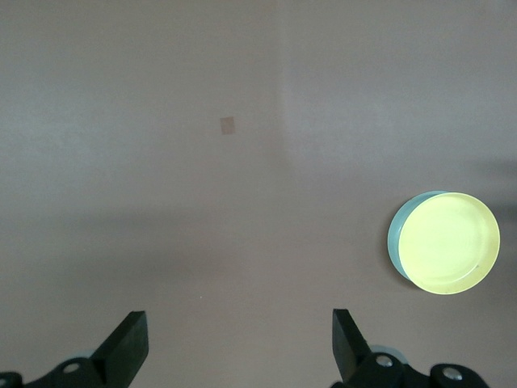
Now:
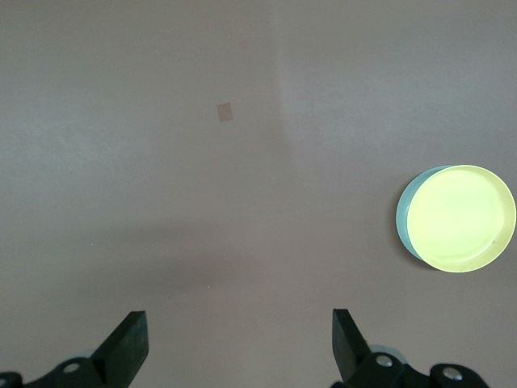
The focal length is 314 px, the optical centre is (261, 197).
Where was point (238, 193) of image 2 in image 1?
[236, 207]
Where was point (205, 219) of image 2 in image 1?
[201, 230]
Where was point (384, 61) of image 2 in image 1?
[385, 87]
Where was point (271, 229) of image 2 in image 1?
[266, 244]
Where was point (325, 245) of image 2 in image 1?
[318, 261]
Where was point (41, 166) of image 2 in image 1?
[36, 168]
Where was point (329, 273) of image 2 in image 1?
[320, 289]
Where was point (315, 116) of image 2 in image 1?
[316, 136]
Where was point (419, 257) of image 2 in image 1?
[407, 277]
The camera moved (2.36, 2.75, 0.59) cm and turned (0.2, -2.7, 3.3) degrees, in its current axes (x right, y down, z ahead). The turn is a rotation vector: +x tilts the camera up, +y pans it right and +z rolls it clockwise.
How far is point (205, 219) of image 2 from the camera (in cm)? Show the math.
In image 1: (201, 230)
Lens distortion: small
Without the rotation = (201, 230) rotated by (-0.2, 2.7, -3.3) degrees = (218, 234)
Parallax in y = 234 − 219 = 15 px
Pixels from centre = 234 − 197 = 37 px
Depth = (focal length × move down − pixels from centre × move ahead) / parallax = (314 × 2.75 − 37 × 0.59) / 15 = (863.5 − 21.83) / 15 = 841.67 / 15 = 56.1 cm
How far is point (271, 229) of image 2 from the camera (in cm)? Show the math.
In image 1: (266, 244)
Lens distortion: small
Without the rotation = (266, 244) rotated by (-0.2, 2.7, -3.3) degrees = (284, 244)
Parallax in y = 244 − 229 = 15 px
Pixels from centre = 244 − 197 = 47 px
Depth = (focal length × move down − pixels from centre × move ahead) / parallax = (314 × 2.75 − 47 × 0.59) / 15 = (863.5 − 27.73) / 15 = 835.77 / 15 = 55.7 cm
